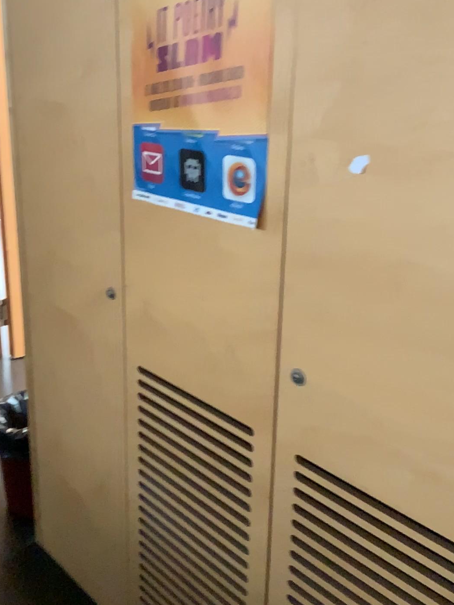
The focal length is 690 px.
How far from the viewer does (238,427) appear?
1.48 meters

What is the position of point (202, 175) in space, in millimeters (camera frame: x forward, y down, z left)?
(1394, -260, 49)

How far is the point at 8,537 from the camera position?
2.43 m

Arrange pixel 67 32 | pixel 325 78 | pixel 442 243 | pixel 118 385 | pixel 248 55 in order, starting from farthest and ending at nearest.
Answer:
1. pixel 118 385
2. pixel 67 32
3. pixel 248 55
4. pixel 325 78
5. pixel 442 243

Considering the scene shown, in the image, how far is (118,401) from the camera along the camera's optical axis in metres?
1.83

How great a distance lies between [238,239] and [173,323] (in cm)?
32

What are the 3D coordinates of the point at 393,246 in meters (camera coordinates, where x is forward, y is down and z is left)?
(1.08, -0.09, -0.26)

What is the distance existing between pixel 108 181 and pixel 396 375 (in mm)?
855

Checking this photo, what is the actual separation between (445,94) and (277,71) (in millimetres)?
334

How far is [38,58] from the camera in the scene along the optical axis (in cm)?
179

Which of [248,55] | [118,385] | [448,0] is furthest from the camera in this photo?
[118,385]

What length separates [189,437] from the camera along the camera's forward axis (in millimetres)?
1627

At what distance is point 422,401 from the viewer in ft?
3.63

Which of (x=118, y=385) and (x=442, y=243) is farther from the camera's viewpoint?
(x=118, y=385)

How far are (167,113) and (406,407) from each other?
77cm

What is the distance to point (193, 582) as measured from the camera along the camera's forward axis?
69.2 inches

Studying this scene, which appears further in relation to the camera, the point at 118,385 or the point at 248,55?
the point at 118,385

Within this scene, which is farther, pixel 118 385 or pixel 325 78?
pixel 118 385

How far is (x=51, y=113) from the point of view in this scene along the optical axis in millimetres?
1799

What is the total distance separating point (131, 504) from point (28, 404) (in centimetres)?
58

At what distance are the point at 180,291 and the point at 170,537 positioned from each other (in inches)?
26.8

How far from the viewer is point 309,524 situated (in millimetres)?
1383

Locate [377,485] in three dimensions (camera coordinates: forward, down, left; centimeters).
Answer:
(122, 32, -26)
